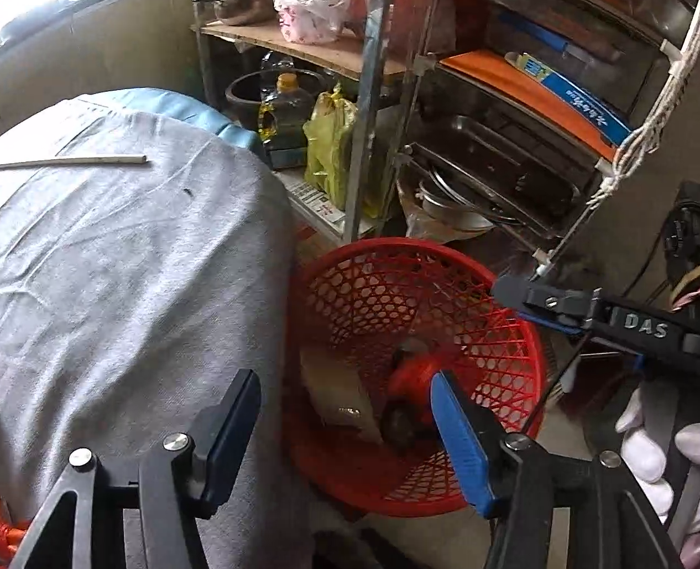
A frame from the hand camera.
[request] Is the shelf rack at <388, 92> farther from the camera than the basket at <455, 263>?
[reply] yes
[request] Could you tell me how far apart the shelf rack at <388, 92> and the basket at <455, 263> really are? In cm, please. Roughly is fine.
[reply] 35 centimetres
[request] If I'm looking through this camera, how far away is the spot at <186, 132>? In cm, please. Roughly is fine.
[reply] 28 centimetres
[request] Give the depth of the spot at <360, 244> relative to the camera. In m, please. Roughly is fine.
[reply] 0.31 metres
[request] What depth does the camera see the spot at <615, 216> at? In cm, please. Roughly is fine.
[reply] 65 centimetres
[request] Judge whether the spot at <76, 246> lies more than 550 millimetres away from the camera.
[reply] no
